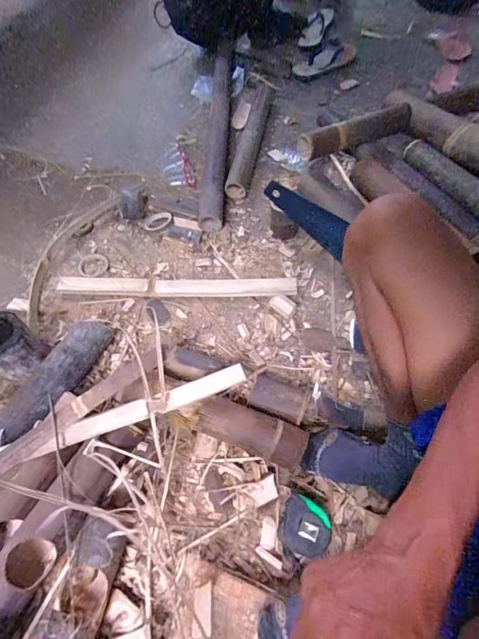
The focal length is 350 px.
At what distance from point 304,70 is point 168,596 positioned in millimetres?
1450

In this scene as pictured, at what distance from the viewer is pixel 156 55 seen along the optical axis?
1338 mm

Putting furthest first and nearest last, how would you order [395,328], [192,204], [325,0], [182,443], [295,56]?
[295,56], [325,0], [192,204], [182,443], [395,328]

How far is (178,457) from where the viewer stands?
63.3 centimetres

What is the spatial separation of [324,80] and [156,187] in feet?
2.378

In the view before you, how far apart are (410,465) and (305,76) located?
128.1 cm

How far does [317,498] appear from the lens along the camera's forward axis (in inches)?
23.74

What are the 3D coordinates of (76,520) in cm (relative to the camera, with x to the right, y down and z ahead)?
(-24.8, 30.6, 53.5)

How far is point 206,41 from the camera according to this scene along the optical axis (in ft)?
4.502

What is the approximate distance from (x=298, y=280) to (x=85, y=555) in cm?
64.8

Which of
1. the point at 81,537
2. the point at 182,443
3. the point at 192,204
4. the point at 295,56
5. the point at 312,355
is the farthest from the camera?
the point at 295,56

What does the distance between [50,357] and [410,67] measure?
134.9 centimetres

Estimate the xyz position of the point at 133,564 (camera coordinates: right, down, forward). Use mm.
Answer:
(-169, 389, 558)

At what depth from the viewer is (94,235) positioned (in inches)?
35.99

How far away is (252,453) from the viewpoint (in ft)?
2.023

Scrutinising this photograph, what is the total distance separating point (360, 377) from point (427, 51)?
3.550 feet

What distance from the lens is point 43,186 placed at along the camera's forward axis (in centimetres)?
102.8

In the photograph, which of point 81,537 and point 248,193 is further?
point 248,193

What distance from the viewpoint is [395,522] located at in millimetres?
284

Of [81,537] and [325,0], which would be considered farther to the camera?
[325,0]

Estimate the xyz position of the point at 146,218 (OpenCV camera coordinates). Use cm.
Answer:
(-24.7, -26.8, 93.4)

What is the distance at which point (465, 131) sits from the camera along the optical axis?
2.951 feet

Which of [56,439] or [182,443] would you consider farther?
[182,443]
